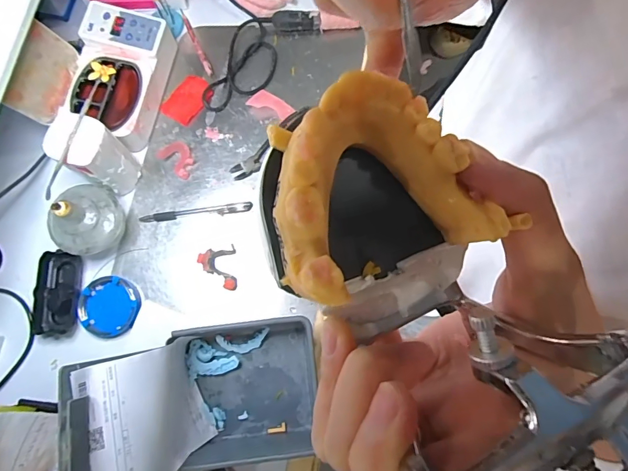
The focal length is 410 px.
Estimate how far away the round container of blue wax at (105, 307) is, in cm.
55.3
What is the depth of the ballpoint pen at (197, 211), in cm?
59.0
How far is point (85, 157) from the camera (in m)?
0.511
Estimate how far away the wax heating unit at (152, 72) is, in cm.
59.5
